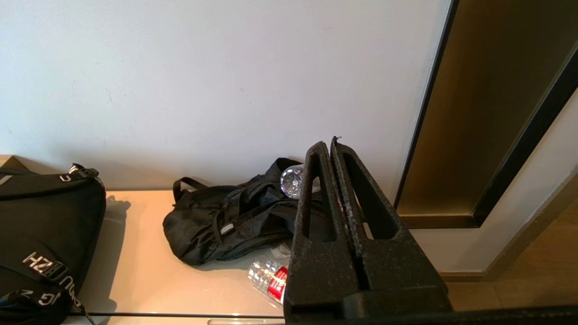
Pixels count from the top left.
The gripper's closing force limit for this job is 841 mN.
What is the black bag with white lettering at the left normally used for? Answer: Carrying belongings
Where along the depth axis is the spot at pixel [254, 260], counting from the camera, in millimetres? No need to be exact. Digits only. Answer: 709
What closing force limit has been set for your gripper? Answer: 841 mN
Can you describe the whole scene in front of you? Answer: A pale surface against a white wall holds black bags and clear plastic bottles, one with a red label. Your black gripper fingers reach up into view in front of them. On the right there is a brown panel with a dark frame, and a brown floor below.
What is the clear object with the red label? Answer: It is a clear plastic bottle.
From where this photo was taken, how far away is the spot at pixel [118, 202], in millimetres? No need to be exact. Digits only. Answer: 898
